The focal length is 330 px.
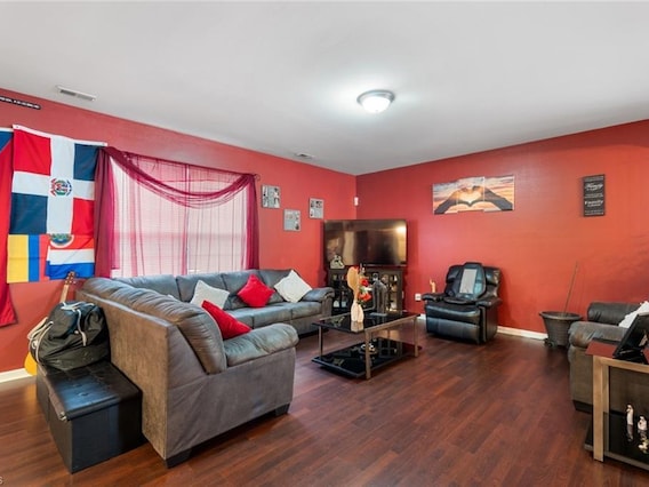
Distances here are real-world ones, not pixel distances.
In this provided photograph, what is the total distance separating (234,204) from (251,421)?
3146 millimetres

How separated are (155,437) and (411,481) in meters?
1.48

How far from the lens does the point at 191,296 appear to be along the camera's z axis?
3941 mm

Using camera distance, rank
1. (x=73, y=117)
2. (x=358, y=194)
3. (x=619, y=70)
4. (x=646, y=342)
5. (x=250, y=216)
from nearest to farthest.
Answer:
1. (x=646, y=342)
2. (x=619, y=70)
3. (x=73, y=117)
4. (x=250, y=216)
5. (x=358, y=194)

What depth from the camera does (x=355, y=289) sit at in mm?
3572

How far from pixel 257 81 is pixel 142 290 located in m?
1.99

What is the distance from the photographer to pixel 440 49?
2.40 m

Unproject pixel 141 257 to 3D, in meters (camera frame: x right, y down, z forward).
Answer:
(-2.19, 0.17, 3.87)

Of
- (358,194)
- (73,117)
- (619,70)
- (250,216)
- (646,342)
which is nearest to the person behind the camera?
(646,342)

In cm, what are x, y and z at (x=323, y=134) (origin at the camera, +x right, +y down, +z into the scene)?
(-1, -143, 429)

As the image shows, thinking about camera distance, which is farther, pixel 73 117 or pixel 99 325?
pixel 73 117

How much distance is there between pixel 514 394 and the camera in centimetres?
283

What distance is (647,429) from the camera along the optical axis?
208 cm

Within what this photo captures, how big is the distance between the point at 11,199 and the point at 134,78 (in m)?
1.64

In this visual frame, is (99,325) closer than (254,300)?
Yes

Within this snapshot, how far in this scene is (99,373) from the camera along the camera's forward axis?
2.26 m

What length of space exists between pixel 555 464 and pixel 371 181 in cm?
530

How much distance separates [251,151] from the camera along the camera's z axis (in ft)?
16.4

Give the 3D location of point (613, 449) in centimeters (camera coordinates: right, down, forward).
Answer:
(170, 122, 196)

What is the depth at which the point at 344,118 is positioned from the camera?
3729 millimetres

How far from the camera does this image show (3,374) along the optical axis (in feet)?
9.78

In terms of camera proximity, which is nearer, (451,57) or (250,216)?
(451,57)

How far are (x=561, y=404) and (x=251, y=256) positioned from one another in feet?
12.8
